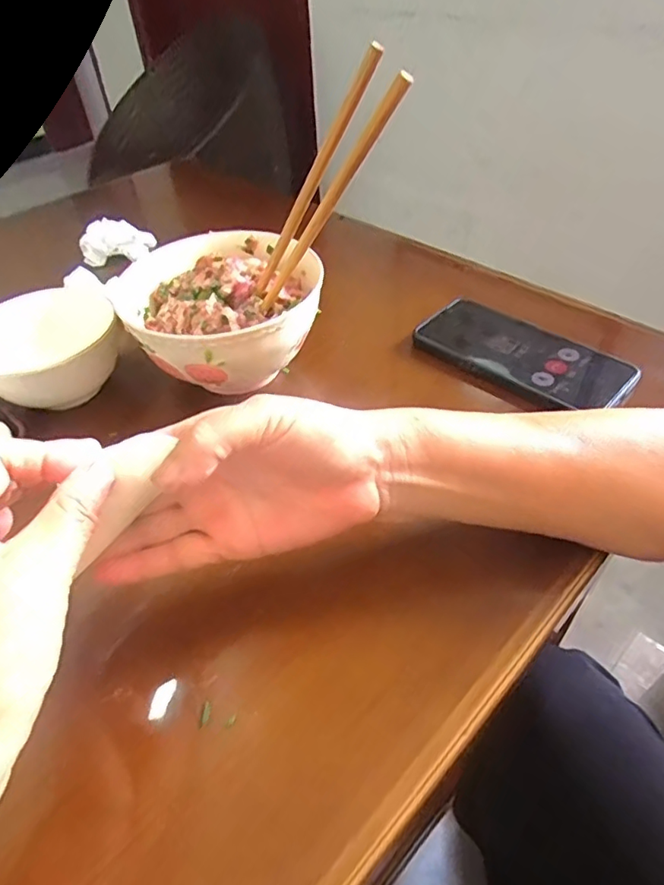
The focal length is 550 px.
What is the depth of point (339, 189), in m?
0.330
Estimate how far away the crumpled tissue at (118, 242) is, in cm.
60.0
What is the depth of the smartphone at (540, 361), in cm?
43.9
